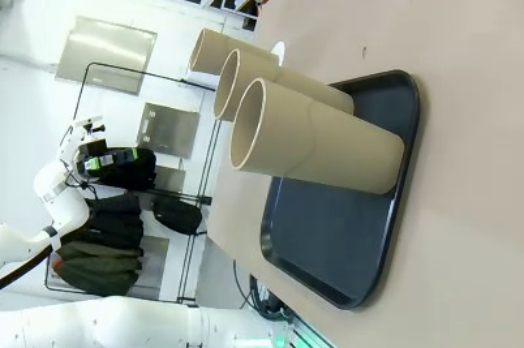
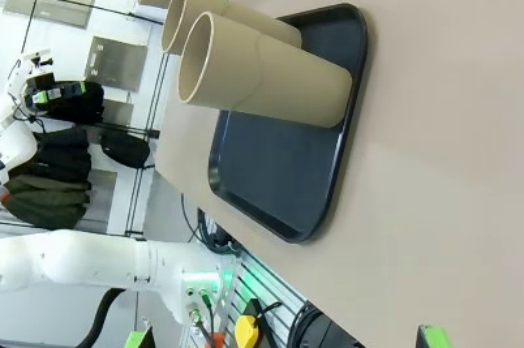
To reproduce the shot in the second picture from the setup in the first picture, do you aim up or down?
down

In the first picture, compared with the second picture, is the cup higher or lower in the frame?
lower

